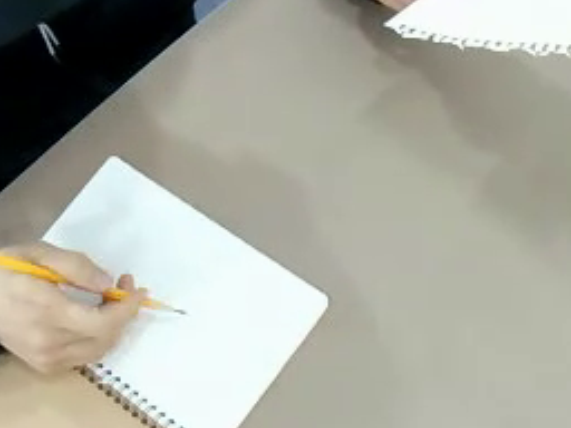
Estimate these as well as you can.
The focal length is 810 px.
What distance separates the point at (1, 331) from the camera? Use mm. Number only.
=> 516
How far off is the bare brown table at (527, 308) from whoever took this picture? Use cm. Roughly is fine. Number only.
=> 55
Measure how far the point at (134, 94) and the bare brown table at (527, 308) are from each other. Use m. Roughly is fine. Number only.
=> 0.35
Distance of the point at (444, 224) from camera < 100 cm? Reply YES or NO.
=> YES
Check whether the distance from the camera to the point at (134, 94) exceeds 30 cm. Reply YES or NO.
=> YES
